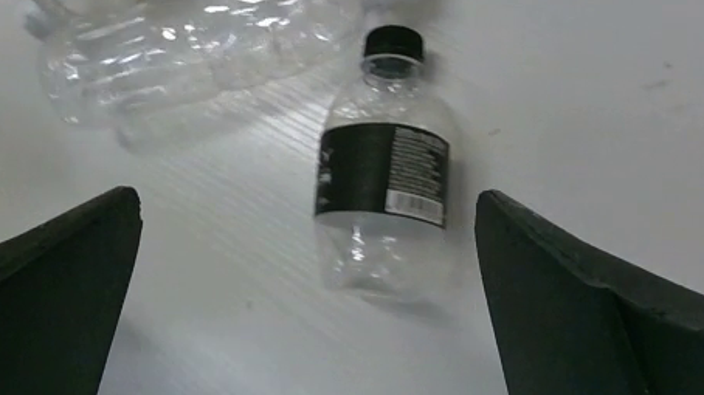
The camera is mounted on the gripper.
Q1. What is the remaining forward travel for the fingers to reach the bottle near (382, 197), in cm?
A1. 6.7 centimeters

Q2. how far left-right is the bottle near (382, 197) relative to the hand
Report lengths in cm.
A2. right: 2.9 centimeters

